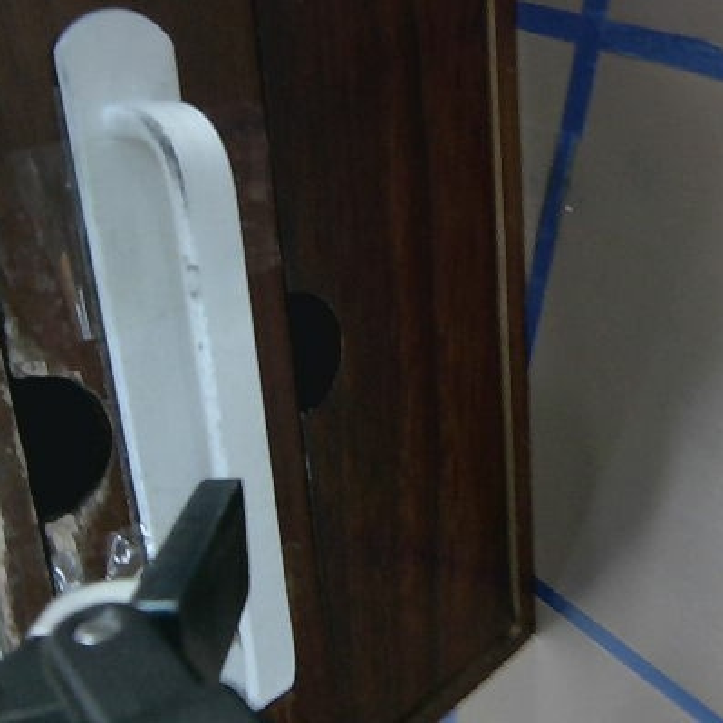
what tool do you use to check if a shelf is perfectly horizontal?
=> a spirit level
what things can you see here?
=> there's a dark wooden surface with a white handle and dark holes, a black gripper, and blue tape on a pale surface.
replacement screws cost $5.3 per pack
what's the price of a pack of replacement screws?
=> a pack costs $5.3.
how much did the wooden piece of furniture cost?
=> can't tell from a photo
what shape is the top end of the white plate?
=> it's rounded, like a smooth arch.
What horizontal-and-vertical displacement aligns the gripper with the handle @ 178,345 (cm)? Round it.
=> left 8 cm / up 1 cm
